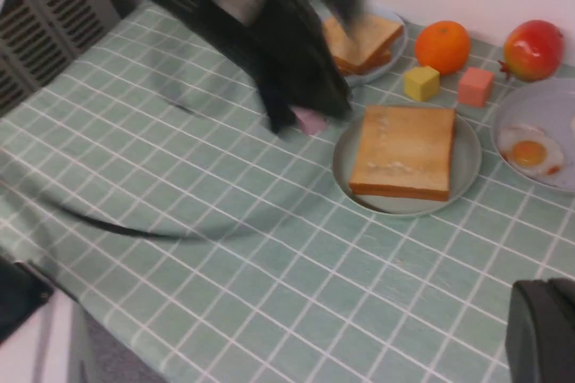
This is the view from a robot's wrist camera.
**Would you mind estimating how wide the toast slice at [401, 169] is, in centimetres? Use a full sentence.**
To fit around the toast slice at [401, 169], the fingers should spread 11.1 cm.

**What depth would a depth sensor at the camera report for the toast slice at [401, 169], in centimetres? Use a full sentence.**
The distance from the camera to the toast slice at [401, 169] is 56.6 cm.

